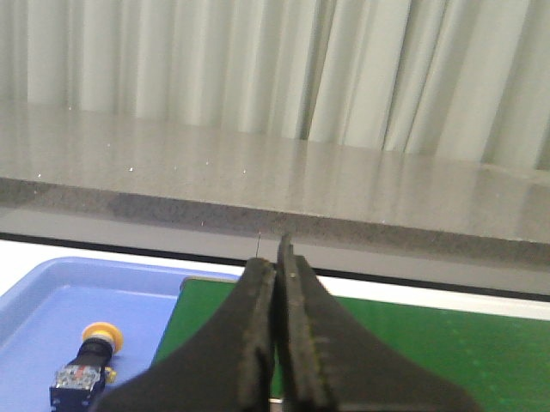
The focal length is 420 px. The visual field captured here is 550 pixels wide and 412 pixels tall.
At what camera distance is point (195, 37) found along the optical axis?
1.13m

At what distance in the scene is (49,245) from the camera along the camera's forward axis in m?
0.63

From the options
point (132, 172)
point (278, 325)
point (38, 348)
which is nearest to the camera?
point (278, 325)

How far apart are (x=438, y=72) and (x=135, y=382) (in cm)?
121.9

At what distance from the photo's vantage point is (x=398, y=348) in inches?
14.93

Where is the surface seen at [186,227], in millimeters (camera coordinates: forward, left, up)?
(622, 132, -59)

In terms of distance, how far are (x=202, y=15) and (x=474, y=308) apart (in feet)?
3.06

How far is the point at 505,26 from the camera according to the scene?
1088 millimetres

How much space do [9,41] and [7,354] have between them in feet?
3.19

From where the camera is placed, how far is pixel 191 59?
3.786 ft

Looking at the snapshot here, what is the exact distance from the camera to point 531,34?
3.653 ft

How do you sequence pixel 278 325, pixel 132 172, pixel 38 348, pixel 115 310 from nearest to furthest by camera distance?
1. pixel 278 325
2. pixel 38 348
3. pixel 115 310
4. pixel 132 172

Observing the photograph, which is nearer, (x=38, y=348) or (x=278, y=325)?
(x=278, y=325)

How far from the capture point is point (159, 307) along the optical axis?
0.51 m

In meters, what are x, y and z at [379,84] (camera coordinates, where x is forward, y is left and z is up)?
(1.153, -0.283, 0.280)

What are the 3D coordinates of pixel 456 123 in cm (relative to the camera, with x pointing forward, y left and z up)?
(119.1, -50.8, 17.9)

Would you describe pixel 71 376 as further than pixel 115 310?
No

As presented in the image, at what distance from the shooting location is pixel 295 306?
0.08 metres

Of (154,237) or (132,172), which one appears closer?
(154,237)

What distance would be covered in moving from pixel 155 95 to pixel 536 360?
1062 mm

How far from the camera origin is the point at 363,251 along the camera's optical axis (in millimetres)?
633

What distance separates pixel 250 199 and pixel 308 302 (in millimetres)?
565

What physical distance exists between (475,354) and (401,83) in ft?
2.98
